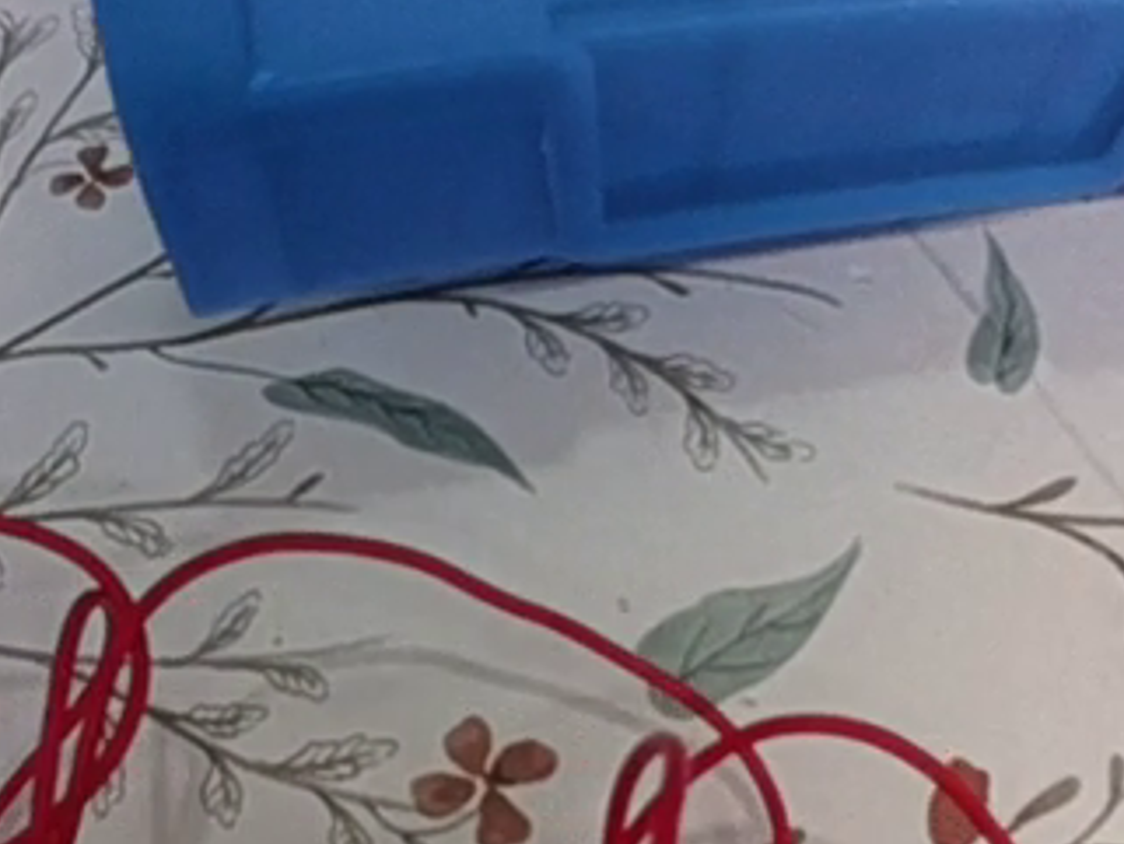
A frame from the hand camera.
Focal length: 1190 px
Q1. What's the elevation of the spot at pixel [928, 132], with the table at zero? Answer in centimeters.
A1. Its height is 3.7cm.

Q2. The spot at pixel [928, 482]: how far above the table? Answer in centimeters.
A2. Its height is 0.0cm.

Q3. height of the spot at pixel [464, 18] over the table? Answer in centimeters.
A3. Its height is 5.8cm.

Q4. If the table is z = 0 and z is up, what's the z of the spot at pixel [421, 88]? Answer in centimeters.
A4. It's 5.5cm up.

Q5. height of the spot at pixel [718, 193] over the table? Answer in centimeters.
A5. It's 3.2cm up.

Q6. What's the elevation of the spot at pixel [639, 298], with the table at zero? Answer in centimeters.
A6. Its height is 0.0cm.

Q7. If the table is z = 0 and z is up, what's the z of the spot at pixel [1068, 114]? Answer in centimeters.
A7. Its height is 3.9cm.

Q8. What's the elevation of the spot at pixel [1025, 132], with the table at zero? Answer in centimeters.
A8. Its height is 3.6cm.

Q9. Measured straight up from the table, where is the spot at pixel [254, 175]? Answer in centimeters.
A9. It's 4.6cm up.

